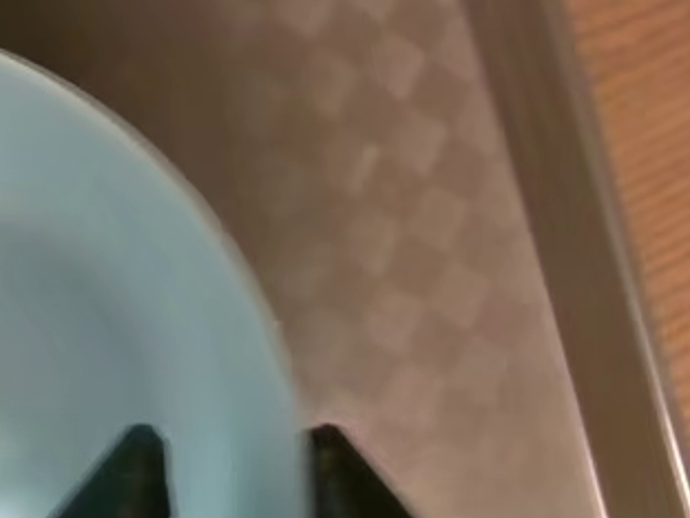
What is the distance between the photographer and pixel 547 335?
178 mm

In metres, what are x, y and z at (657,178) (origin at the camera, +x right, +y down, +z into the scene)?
(0.078, -0.021, 0.196)

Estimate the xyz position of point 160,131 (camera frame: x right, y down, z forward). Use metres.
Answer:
(-0.038, -0.026, 0.142)

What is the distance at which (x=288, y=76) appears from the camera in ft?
0.502

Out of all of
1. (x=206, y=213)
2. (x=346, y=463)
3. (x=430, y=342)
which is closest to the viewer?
(x=346, y=463)

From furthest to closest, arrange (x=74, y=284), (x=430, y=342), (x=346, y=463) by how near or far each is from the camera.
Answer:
(x=430, y=342) > (x=74, y=284) > (x=346, y=463)

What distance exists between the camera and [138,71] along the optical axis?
0.140 metres

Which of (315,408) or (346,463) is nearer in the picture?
(346,463)

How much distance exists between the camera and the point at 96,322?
119 millimetres

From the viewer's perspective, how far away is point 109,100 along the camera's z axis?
5.42 inches

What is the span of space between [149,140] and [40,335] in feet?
0.150

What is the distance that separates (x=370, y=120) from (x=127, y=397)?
0.261ft

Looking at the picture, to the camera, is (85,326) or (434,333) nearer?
(85,326)

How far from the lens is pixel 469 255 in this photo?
0.559 feet

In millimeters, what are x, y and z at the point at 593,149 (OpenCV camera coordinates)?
(60, -27, 186)

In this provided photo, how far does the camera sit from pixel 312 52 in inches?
6.11

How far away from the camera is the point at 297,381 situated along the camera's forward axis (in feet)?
0.503

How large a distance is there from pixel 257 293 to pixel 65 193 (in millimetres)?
50

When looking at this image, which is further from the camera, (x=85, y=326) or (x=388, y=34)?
(x=388, y=34)

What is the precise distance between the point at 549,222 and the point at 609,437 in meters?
0.052

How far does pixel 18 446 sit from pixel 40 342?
0.73 inches

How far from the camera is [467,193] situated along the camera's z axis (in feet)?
0.559

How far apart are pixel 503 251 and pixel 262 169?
0.060 meters
